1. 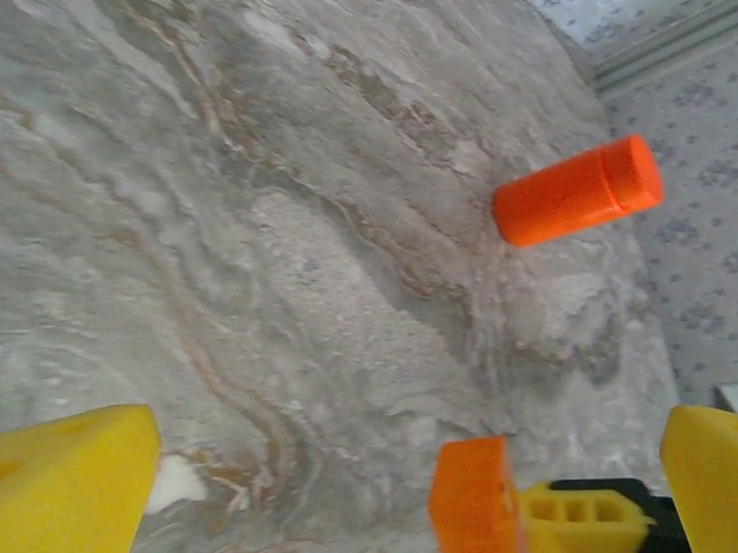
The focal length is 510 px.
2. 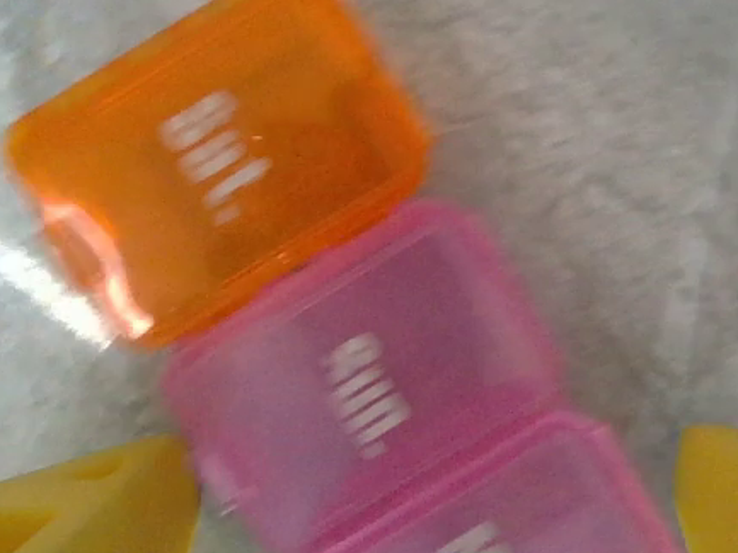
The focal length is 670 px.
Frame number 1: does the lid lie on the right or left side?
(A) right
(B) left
(A) right
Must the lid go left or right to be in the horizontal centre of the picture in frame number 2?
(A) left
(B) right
(B) right
